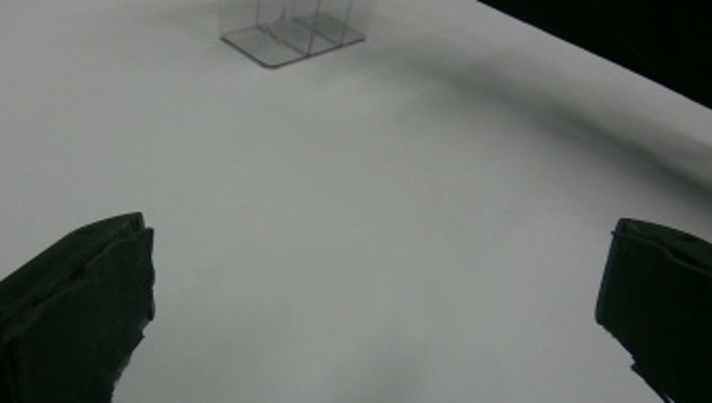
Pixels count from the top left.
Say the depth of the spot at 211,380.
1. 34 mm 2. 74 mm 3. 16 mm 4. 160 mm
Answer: 4
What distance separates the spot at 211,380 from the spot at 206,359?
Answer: 9 mm.
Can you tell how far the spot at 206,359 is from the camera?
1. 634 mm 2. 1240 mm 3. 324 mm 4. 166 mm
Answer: 4
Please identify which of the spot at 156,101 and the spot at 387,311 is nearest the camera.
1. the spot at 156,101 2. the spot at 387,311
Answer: 2
